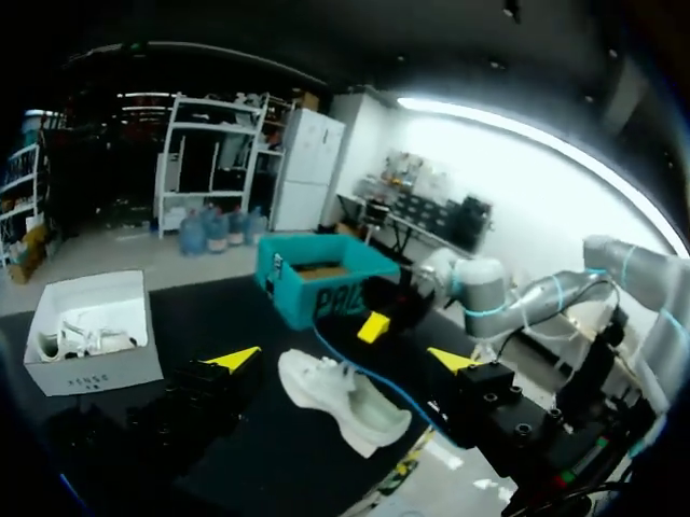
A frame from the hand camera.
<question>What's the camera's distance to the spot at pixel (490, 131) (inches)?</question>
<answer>91.4in.</answer>
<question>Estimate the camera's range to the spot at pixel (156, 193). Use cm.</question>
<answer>207.0cm.</answer>
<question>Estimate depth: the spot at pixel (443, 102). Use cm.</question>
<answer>220.2cm.</answer>
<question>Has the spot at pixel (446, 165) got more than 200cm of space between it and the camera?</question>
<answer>Yes.</answer>
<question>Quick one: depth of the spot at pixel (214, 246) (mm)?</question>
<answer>2190mm.</answer>
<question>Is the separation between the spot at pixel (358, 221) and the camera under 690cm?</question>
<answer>Yes.</answer>
